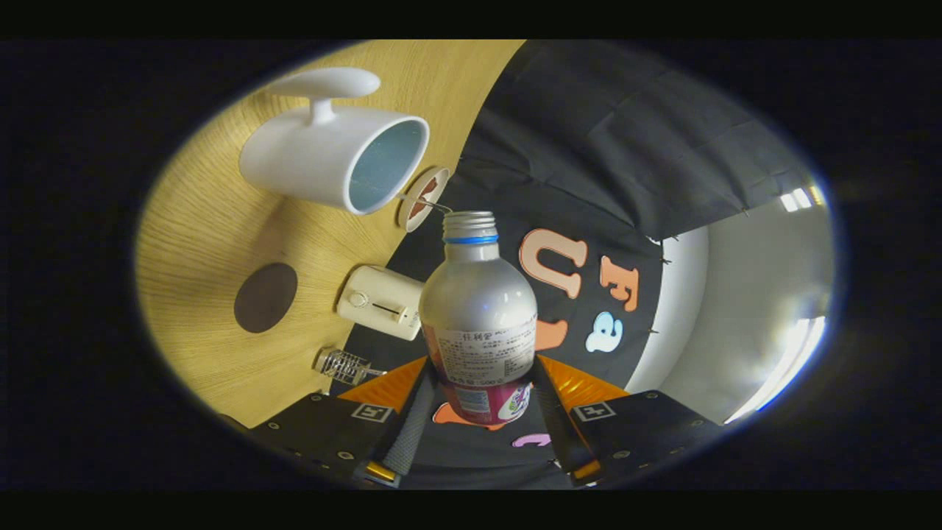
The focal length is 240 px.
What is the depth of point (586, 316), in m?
0.943
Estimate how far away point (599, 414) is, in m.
0.069
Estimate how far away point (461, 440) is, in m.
0.754
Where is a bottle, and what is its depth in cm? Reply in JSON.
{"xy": [479, 300], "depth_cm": 10.4}
